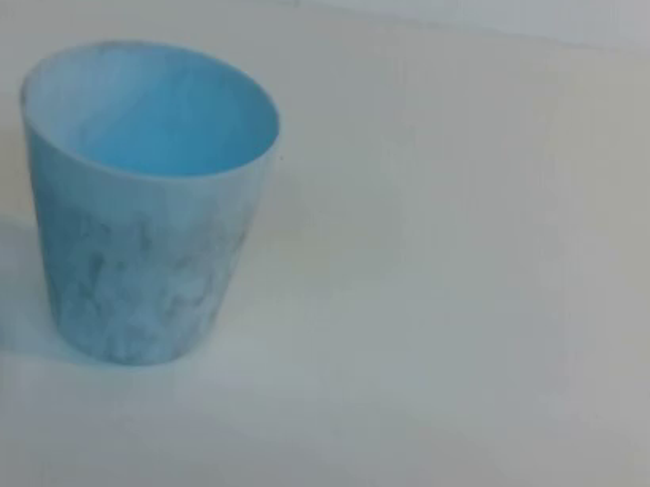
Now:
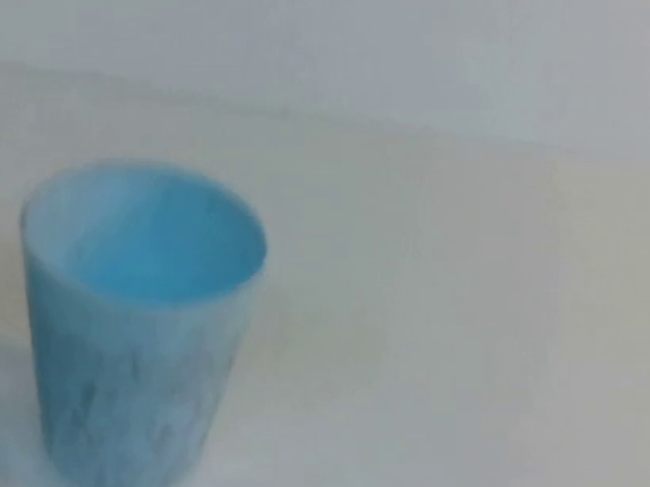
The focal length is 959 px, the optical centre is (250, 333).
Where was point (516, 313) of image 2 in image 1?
[529, 201]
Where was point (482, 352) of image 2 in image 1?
[494, 240]
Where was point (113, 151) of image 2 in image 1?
[117, 30]
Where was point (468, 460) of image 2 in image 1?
[477, 345]
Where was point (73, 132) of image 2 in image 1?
[75, 9]
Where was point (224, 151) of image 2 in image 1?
[232, 32]
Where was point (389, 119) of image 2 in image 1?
[403, 2]
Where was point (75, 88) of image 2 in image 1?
out of view
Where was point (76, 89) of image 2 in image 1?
out of view
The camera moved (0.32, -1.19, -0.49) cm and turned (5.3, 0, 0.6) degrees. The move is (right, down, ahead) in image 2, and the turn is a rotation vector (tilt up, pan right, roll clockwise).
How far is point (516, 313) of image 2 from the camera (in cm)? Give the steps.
Match in image 1: (529, 201)
Lens distortion: small
Without the rotation = (529, 201) rotated by (-5.3, 0, -0.6) degrees = (526, 288)
Parallax in y = 288 - 313 = -25 px
Pixels from centre = 288 - 333 = -45 px
Depth = (focal length * move down - pixels from centre * move ahead) / parallax = (959 * (-1.19) - (-45) * (-0.49)) / (-25) = (-1141.21 - 22.05) / (-25) = -1163.26 / (-25) = 46.5 cm
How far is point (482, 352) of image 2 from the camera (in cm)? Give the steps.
Match in image 1: (494, 240)
Lens distortion: small
Without the rotation = (494, 240) rotated by (-5.3, 0, -0.6) degrees = (492, 326)
Parallax in y = 326 - 352 = -26 px
Pixels from centre = 326 - 333 = -7 px
Depth = (focal length * move down - pixels from centre * move ahead) / parallax = (959 * (-1.19) - (-7) * (-0.49)) / (-26) = (-1141.21 - 3.43) / (-26) = -1144.64 / (-26) = 44.0 cm
